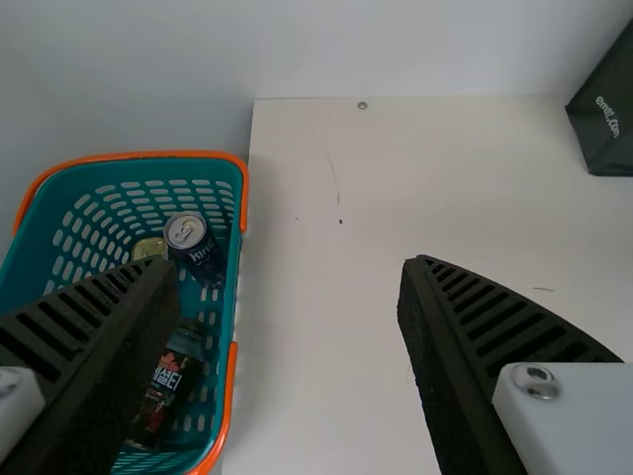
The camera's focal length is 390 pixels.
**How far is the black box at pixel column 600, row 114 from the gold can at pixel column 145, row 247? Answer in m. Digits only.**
0.667

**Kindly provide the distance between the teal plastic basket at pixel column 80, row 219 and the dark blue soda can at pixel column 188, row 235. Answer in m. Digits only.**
0.170

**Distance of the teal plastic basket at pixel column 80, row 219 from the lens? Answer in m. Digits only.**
0.529

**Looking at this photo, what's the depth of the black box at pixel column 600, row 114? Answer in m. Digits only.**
0.500

